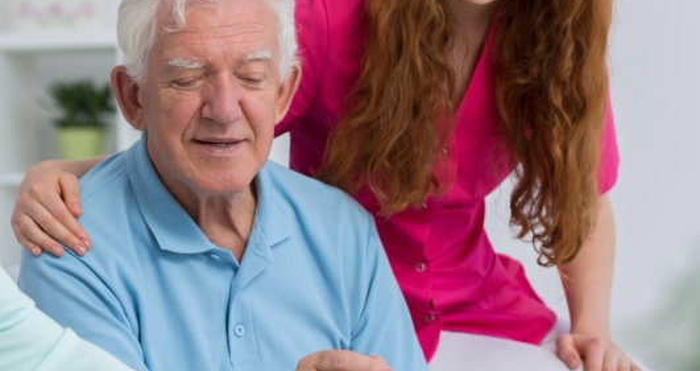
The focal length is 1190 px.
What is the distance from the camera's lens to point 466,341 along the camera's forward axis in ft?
6.75

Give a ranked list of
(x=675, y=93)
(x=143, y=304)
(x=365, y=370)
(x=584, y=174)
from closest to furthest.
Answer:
(x=365, y=370)
(x=143, y=304)
(x=584, y=174)
(x=675, y=93)

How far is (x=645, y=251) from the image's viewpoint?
381cm

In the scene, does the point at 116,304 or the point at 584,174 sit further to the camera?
the point at 584,174

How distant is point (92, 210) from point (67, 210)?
2.1 inches

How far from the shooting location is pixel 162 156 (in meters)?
1.62

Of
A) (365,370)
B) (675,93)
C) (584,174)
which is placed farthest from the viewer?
(675,93)

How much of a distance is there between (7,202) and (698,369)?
2296mm

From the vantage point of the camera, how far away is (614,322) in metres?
3.86

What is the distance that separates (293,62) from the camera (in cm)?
172

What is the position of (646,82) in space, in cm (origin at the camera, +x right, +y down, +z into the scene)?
(92, -32, 378)

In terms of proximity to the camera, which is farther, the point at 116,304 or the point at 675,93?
the point at 675,93

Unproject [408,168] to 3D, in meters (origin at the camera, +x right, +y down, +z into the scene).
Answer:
(0.09, -0.03, 1.91)

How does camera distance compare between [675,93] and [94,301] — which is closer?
[94,301]

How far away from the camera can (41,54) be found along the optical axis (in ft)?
13.1

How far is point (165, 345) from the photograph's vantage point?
156 centimetres

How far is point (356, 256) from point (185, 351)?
31 centimetres

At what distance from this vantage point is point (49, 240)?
1.53 m

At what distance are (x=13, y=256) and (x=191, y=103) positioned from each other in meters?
2.39

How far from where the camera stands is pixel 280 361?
1.62 m

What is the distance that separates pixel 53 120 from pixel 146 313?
8.14 feet

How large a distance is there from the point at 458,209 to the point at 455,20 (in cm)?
32

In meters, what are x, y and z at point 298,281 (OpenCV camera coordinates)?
(-0.07, 0.14, 1.68)
